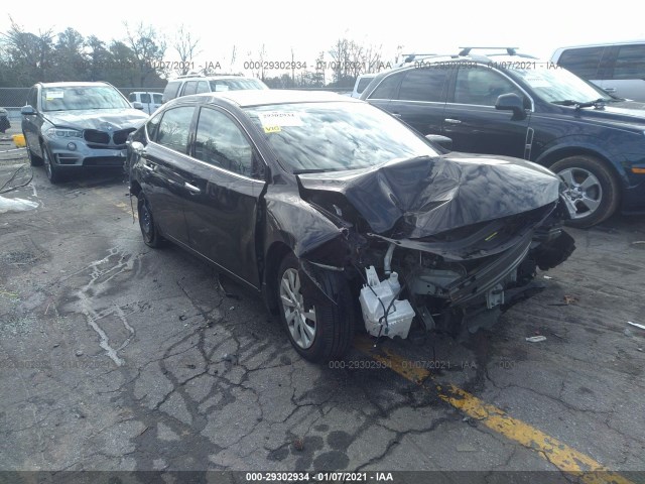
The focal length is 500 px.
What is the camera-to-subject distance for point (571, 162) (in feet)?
18.7

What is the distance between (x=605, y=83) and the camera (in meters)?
9.50

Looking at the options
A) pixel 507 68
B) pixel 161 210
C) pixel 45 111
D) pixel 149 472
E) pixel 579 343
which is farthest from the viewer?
pixel 45 111

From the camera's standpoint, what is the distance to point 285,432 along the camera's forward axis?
2.77 m

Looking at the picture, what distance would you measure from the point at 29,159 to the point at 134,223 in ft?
22.9

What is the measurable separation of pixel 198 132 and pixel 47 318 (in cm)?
203

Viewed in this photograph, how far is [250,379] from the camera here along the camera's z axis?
3.26 m

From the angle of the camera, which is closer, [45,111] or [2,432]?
[2,432]

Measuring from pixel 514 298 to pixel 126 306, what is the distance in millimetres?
3213

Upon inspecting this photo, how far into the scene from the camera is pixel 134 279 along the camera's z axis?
502 cm

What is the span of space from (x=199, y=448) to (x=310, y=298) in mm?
1025

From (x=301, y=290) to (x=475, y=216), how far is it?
1.17 meters

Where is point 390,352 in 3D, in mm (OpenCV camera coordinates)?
(474, 770, 3496)

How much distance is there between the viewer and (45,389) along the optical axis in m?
3.26

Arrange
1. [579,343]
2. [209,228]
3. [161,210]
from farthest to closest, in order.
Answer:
[161,210] → [209,228] → [579,343]

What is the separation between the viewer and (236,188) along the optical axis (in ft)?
12.3

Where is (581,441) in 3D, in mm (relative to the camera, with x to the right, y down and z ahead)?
(1344, 1035, 2605)

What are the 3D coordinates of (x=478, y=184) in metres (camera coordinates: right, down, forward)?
(0.92, -0.34, 2.97)

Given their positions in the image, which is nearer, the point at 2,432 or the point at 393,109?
the point at 2,432

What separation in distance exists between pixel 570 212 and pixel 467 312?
110 centimetres

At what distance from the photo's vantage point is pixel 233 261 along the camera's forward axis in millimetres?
3943

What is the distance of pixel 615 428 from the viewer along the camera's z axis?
269 centimetres

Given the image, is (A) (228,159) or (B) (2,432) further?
(A) (228,159)
